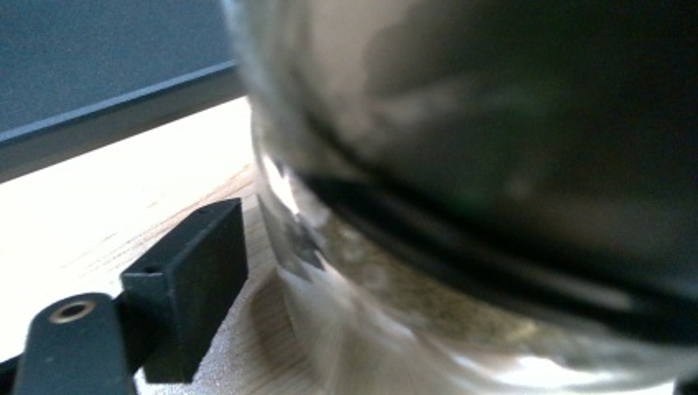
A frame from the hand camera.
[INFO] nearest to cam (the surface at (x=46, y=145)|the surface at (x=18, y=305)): the surface at (x=18, y=305)
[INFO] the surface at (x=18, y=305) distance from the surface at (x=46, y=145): 2.3 in
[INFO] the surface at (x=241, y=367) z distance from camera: 4.4 in
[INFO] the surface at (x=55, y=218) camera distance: 5.0 in
